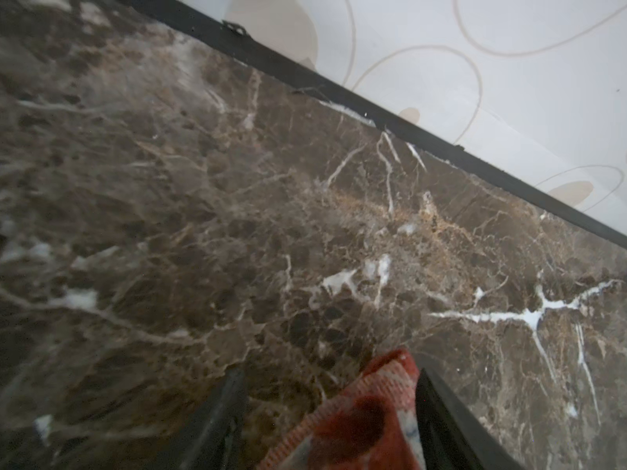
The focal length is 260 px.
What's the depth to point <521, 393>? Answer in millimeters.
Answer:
162 mm.
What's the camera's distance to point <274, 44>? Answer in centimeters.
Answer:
16.8 cm.
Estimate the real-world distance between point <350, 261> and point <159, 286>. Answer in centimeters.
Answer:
8.3 cm.
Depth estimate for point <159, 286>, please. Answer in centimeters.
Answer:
10.0 cm.
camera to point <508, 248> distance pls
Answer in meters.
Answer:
0.191 m.
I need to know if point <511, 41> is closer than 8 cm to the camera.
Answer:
No.
